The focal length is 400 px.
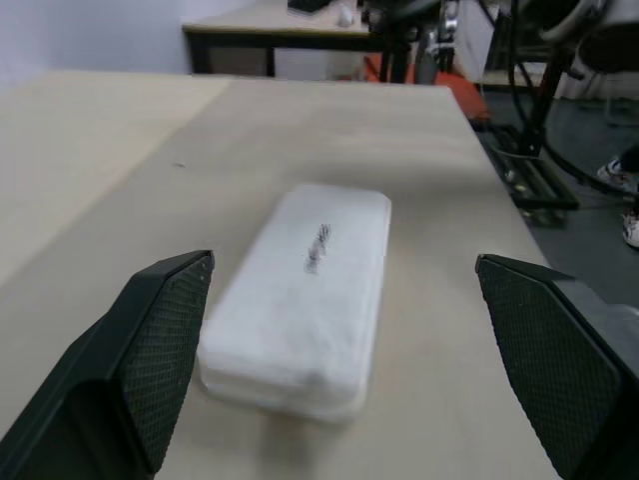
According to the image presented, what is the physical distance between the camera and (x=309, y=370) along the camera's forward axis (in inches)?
7.23

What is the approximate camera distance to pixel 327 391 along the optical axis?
0.175 meters

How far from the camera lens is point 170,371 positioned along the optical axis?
7.3cm

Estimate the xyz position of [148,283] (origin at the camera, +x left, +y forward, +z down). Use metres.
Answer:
(0.032, 0.074, 0.008)

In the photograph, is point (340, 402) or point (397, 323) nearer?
point (340, 402)

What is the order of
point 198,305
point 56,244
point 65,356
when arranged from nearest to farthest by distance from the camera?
1. point 65,356
2. point 198,305
3. point 56,244

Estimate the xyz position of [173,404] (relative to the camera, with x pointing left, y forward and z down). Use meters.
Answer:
(0.028, 0.074, 0.031)

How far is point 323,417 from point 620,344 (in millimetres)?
138

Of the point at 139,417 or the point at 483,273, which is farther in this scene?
the point at 483,273

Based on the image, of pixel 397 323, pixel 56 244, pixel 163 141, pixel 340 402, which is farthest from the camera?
pixel 163 141

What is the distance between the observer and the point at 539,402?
76 mm

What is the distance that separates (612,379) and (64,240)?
0.360 meters

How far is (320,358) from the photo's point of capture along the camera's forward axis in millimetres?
189

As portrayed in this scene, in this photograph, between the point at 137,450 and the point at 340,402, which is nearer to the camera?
the point at 137,450

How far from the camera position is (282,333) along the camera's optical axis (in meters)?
0.202

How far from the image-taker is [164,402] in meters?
0.070

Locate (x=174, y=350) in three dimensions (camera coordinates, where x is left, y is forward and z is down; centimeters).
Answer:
(2.8, 7.5, 2.1)

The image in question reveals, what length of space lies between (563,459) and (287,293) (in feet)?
0.565

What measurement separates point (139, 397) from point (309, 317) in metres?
0.152

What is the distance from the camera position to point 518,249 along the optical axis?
287 mm

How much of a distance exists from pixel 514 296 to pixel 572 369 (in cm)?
2.1

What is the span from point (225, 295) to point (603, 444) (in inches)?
7.60

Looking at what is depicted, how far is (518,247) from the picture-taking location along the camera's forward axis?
288 mm
